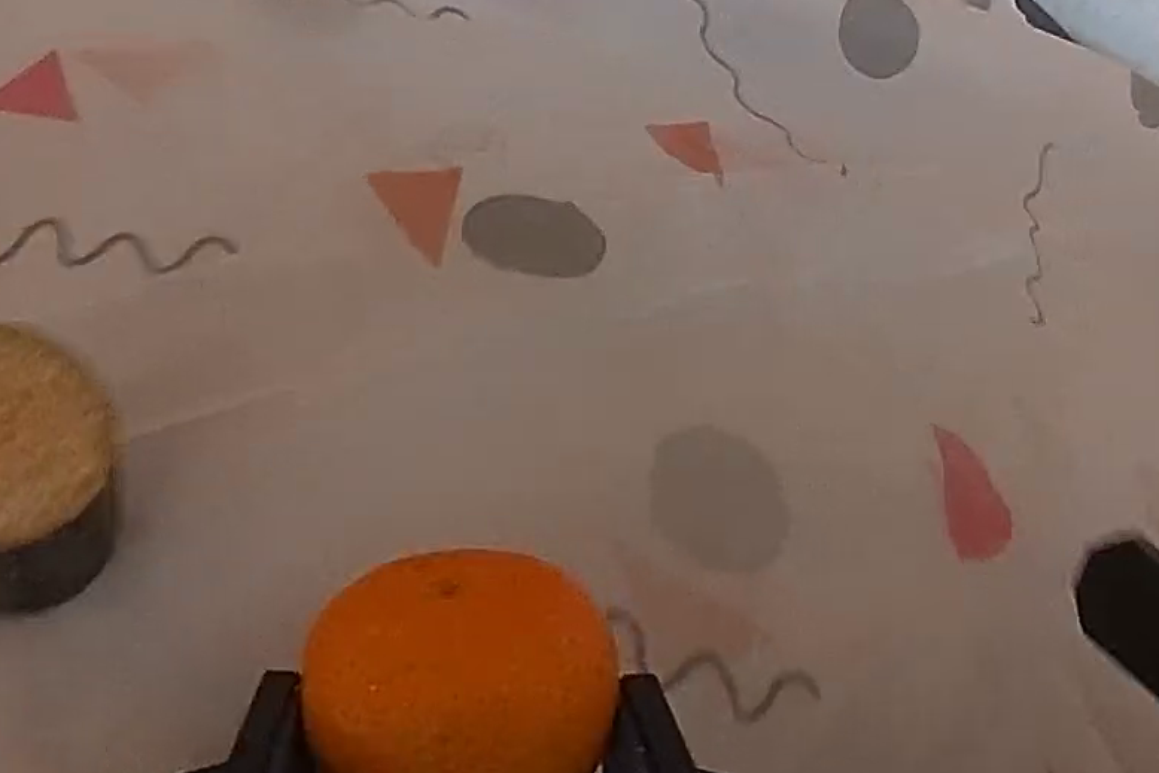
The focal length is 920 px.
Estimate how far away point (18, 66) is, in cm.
19.1
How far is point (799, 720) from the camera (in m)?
0.154
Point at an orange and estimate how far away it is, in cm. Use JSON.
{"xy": [459, 679], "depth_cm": 10.3}
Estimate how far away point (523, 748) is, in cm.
10.2
